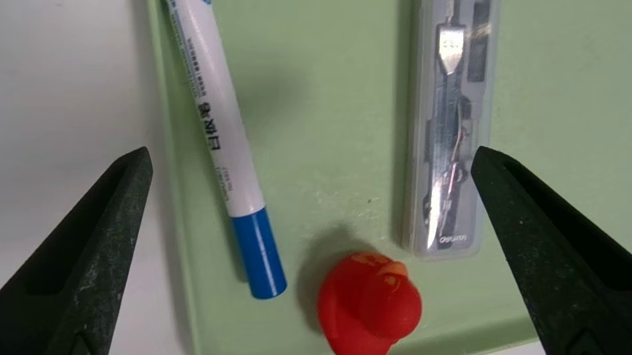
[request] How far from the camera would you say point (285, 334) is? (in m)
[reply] approx. 0.207 meters
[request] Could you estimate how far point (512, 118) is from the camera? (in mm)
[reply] approx. 226 millimeters
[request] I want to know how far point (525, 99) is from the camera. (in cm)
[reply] approx. 22.7 centimeters
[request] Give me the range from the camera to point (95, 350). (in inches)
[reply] approx. 3.1 inches
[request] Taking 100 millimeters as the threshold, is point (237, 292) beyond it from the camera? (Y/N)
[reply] Y
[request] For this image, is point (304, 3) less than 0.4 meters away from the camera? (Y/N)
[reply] Y
